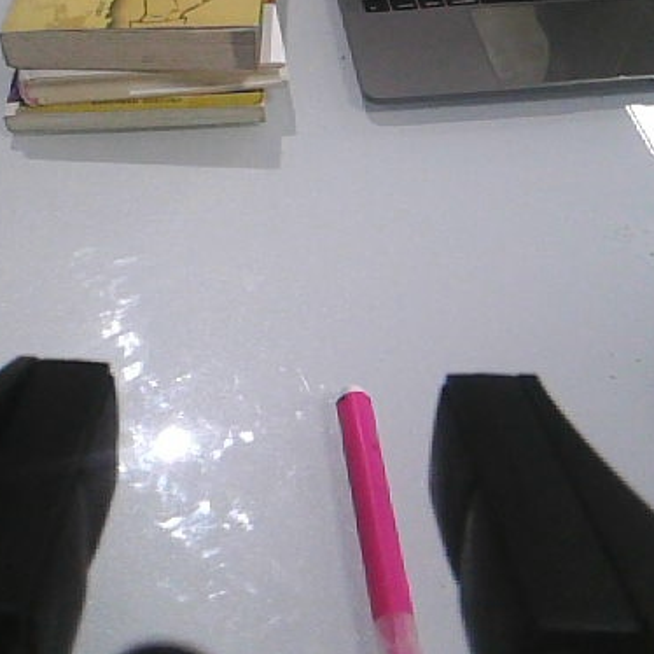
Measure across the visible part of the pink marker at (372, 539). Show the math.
Actual size ≈ 1.6 cm
Opposite edges: (358, 542), (400, 534)
Apparent size = sqrt((400 - 358)^2 + (542 - 534)^2) = 43 px
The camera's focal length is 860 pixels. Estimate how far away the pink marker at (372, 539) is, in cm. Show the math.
Distance from the camera = focal length * actual size / apparent size = 860 * 1.6 / 43 = 32.0 cm
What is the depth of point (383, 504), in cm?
33.8
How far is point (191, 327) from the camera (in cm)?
41.4
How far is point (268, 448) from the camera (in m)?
0.370
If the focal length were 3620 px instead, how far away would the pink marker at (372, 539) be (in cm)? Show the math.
Distance from the camera = focal length * actual size / apparent size = 3620 * 1.6 / 43 = 134.7 cm
